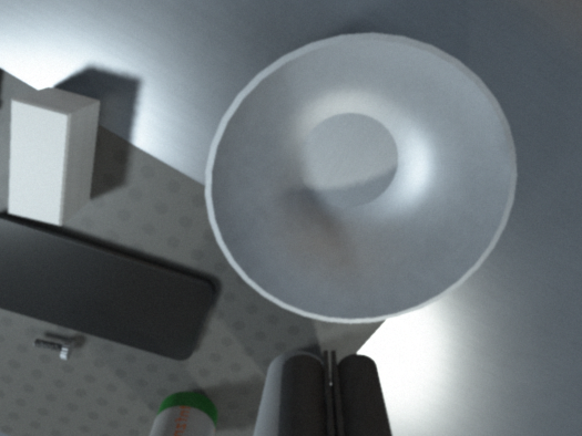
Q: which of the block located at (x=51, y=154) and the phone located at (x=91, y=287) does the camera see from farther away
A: The more distant is the phone.
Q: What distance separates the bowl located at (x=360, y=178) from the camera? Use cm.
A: Estimated at 28.5 cm.
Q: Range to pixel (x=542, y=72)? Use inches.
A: Estimated at 10.2 in.
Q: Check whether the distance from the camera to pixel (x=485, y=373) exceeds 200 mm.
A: Yes
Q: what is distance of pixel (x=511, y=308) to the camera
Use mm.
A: 330 mm or so.
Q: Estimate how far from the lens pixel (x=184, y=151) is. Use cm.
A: 28.5 cm or so.
